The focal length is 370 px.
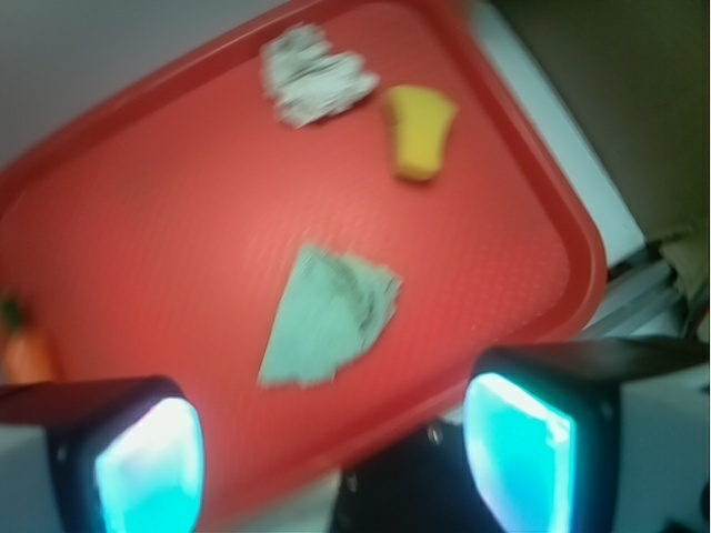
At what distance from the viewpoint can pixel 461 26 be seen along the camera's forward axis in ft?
0.85

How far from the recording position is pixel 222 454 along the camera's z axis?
242mm

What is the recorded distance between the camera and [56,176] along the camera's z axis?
272 mm

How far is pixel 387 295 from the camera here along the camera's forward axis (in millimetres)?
236

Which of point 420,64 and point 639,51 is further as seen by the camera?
point 420,64

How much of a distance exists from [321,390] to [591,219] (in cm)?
21.6

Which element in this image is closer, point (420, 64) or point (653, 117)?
point (653, 117)

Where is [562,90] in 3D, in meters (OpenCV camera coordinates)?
(0.169, -0.136, 0.261)

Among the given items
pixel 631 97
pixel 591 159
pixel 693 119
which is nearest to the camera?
pixel 693 119

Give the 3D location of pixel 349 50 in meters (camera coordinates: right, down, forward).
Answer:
(0.009, -0.170, 0.275)

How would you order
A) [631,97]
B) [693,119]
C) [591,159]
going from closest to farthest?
[693,119]
[631,97]
[591,159]

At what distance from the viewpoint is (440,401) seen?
22.8cm

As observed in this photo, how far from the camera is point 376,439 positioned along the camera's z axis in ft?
0.74

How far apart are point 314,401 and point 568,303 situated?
182mm

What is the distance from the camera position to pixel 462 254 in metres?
0.25

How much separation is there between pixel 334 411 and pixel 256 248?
124 millimetres

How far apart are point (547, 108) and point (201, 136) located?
262 millimetres

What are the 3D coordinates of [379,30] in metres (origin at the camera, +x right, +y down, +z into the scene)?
(0.032, -0.188, 0.277)

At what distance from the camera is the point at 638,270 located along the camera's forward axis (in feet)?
0.80

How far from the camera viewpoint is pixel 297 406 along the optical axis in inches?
9.64

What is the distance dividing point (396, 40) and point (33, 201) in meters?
0.31

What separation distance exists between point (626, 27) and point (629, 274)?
159 mm
